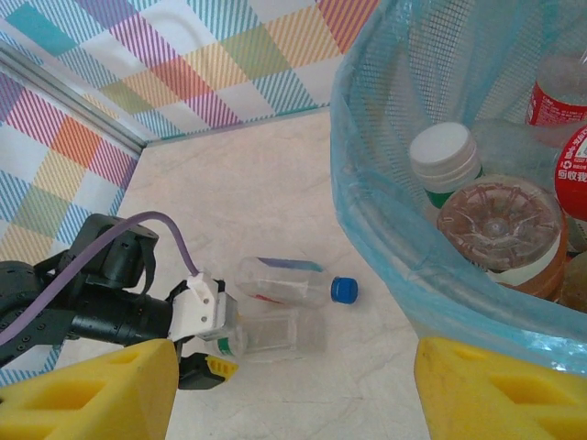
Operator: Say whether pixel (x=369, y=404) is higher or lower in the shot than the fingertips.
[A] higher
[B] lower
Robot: [B] lower
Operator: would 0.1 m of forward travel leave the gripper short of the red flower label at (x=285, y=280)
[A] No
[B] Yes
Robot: [B] Yes
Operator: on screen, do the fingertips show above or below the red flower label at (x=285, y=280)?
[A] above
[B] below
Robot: [B] below
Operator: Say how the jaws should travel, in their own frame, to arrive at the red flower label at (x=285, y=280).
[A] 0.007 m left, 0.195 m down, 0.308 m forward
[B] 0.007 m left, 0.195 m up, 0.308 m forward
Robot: [A] 0.007 m left, 0.195 m down, 0.308 m forward
